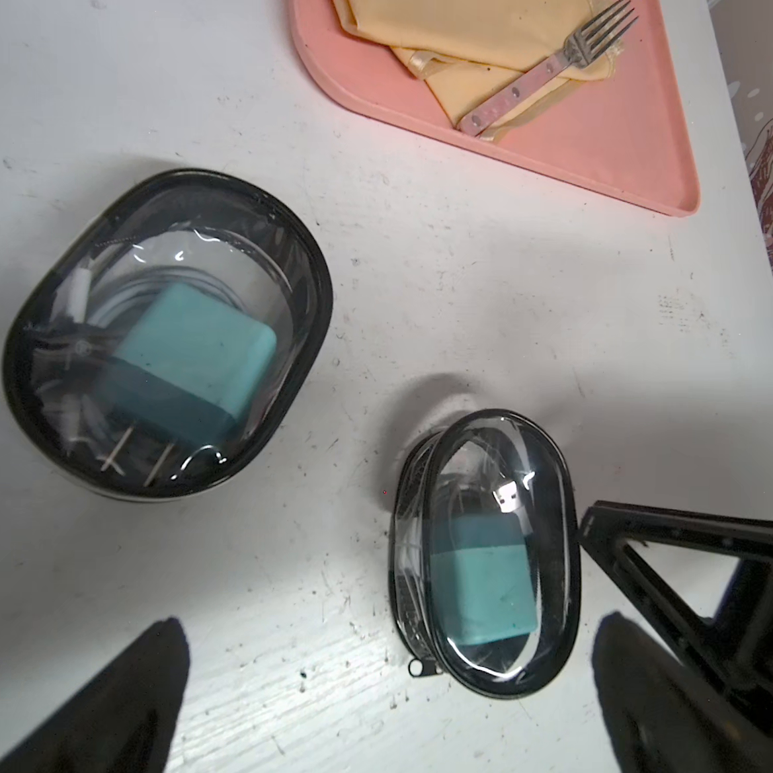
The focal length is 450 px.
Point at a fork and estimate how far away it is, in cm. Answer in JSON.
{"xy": [588, 42], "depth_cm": 33.9}
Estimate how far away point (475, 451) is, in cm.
19.5
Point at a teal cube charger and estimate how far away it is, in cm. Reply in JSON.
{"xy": [191, 359], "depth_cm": 13.7}
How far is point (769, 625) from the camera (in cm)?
14.4
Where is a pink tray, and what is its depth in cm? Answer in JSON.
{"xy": [610, 141], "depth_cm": 35.4}
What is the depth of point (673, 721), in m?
0.072
